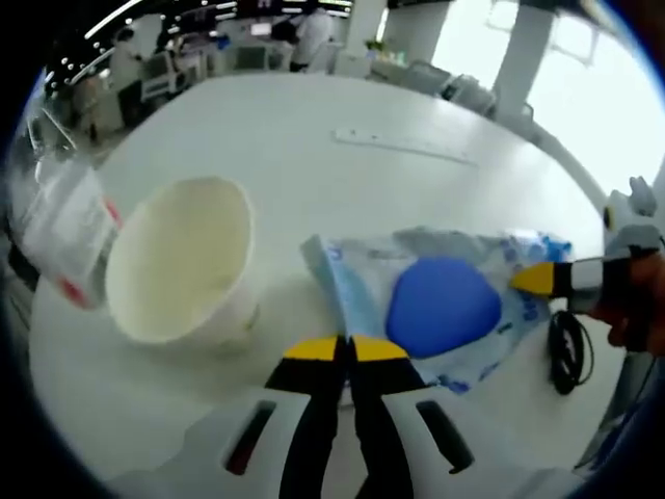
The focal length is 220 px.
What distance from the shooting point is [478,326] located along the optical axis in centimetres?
13.4

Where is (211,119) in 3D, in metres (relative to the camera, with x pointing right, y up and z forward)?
(-0.235, 0.227, 0.302)

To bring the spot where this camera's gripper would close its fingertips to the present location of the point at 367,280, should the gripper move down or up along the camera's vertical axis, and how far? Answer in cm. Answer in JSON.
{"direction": "up", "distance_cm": 2.7}

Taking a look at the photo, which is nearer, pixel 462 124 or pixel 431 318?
pixel 431 318

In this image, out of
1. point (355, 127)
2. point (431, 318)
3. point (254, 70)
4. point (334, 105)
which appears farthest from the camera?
point (254, 70)

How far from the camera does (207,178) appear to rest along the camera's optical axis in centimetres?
8.3

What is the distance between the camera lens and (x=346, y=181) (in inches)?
9.01

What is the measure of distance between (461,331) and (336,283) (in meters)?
0.096

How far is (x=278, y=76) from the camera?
0.568 meters

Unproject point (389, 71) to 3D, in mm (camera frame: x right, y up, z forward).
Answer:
(685, 2475, 2393)

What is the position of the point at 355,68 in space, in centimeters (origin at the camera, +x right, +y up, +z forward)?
(18.0, 216.7, 208.0)

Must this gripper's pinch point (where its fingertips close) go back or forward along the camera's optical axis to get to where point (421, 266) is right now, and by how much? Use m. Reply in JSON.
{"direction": "forward", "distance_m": 0.029}

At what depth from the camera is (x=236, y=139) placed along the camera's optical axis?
0.848ft

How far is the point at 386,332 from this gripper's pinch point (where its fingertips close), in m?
0.031

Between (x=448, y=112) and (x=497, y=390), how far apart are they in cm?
76.9

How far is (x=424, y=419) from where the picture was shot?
0.162 ft

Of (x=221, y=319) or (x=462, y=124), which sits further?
(x=462, y=124)

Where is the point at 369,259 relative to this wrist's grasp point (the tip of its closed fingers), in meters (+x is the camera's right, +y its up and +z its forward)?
(0.022, 0.040, 0.026)

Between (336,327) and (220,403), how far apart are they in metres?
0.090

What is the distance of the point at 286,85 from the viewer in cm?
47.7

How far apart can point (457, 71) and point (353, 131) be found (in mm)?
3822

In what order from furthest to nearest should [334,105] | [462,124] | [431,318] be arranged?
[462,124]
[334,105]
[431,318]

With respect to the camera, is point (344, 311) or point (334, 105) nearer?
point (344, 311)

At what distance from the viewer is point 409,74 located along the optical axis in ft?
3.428

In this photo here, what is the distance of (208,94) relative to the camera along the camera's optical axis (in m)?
0.414

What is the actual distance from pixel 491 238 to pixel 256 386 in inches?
9.31

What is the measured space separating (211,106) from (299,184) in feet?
1.186
